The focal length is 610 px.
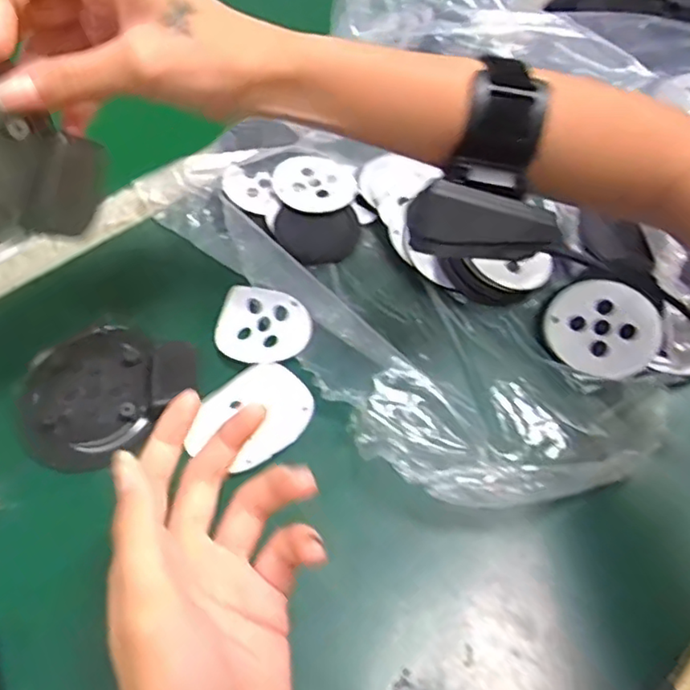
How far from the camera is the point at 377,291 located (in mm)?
417

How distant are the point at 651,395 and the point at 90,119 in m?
0.34

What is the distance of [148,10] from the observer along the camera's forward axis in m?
0.22

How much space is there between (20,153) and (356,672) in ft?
1.01

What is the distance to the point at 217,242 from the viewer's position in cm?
41.5

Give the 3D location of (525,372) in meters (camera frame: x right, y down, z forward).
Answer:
(0.108, 0.014, 0.385)

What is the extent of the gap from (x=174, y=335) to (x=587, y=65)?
339 millimetres

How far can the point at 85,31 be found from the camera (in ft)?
0.80

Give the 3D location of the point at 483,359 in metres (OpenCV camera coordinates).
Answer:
(0.084, 0.006, 0.389)

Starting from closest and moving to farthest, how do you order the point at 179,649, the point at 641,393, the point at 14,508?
the point at 179,649 < the point at 14,508 < the point at 641,393

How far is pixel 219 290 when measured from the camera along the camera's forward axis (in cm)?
39.9

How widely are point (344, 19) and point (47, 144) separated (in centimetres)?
28.6

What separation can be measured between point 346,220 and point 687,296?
0.725 feet

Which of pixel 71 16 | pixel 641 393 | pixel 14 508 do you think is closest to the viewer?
pixel 71 16

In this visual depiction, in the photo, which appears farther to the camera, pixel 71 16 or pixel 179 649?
pixel 71 16

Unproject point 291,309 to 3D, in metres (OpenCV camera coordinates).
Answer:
(-0.034, -0.024, 0.377)

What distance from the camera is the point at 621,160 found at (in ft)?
0.94

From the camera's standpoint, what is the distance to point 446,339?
39.7 cm

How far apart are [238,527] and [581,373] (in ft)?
0.75

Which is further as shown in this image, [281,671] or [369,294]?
[369,294]

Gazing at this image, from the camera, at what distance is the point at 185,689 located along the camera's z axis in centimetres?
20.3

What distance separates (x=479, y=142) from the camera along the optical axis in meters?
0.28

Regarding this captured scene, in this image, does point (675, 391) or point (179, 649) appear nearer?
point (179, 649)
